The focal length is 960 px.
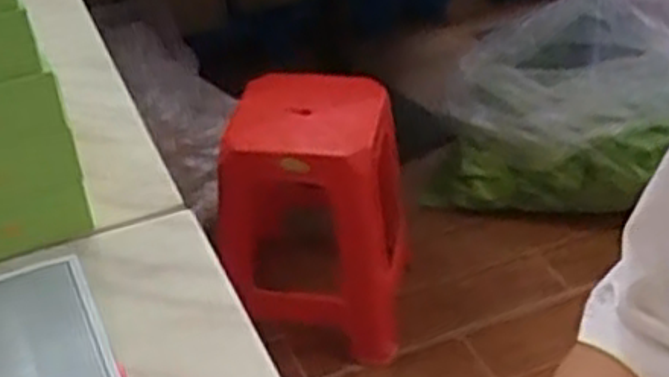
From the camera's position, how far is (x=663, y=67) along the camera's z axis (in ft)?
6.607

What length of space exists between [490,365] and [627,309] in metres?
1.466

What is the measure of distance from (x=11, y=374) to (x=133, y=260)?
1.109ft

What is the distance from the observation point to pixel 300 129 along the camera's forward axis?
1651mm

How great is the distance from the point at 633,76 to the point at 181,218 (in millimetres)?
1259

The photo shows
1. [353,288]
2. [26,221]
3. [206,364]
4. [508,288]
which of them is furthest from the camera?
[508,288]

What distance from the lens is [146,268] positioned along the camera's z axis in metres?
1.011

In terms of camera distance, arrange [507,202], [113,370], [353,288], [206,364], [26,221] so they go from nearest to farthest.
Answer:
1. [113,370]
2. [206,364]
3. [26,221]
4. [353,288]
5. [507,202]

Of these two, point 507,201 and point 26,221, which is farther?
point 507,201

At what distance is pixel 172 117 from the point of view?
2027 mm

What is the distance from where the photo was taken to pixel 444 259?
78.92 inches

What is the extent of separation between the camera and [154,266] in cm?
101.5

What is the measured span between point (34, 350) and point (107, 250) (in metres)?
0.325

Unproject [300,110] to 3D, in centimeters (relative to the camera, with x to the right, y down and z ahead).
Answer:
(-6.0, -13.7, 167.6)

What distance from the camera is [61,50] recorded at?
4.220ft

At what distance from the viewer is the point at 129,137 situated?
3.793 ft

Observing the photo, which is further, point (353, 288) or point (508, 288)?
point (508, 288)

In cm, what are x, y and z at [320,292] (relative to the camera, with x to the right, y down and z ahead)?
(-2.7, 19.3, 176.7)

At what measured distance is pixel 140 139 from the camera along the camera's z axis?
3.808ft

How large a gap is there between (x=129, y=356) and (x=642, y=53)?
4.789ft

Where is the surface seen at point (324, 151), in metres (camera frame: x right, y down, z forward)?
(-0.017, -0.064, 1.650)

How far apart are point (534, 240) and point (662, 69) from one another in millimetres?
444

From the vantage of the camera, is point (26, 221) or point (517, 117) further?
point (517, 117)
